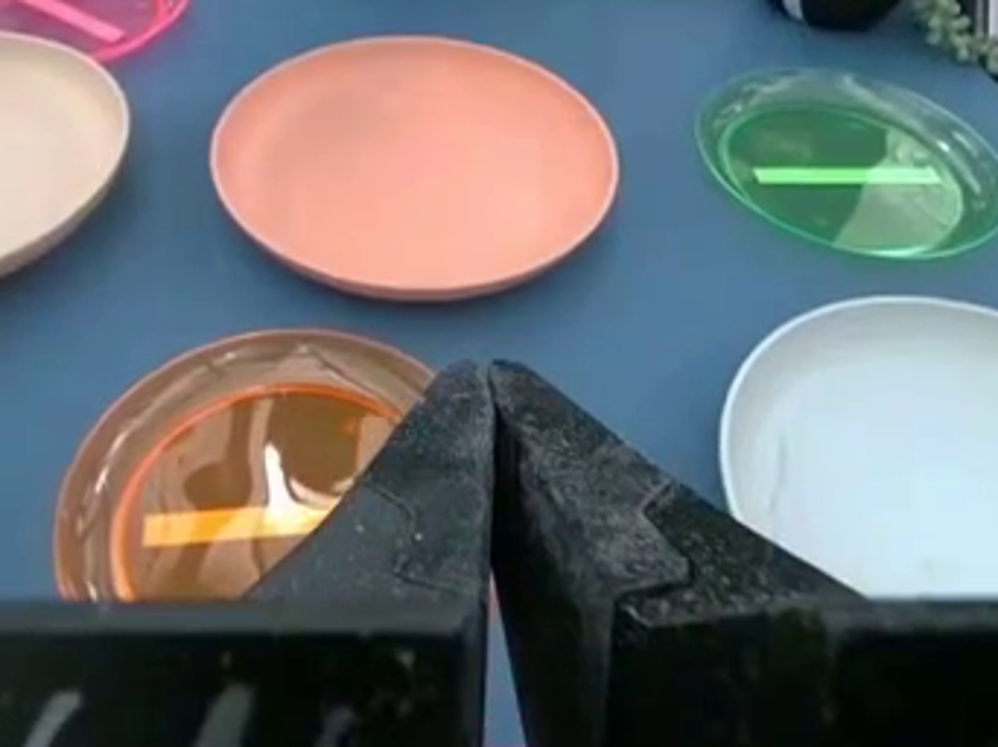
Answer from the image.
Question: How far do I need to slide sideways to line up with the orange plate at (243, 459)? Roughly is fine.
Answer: left by 7 centimetres

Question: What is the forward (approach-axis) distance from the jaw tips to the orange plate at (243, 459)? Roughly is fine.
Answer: 21 centimetres

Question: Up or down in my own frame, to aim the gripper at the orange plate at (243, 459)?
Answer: down

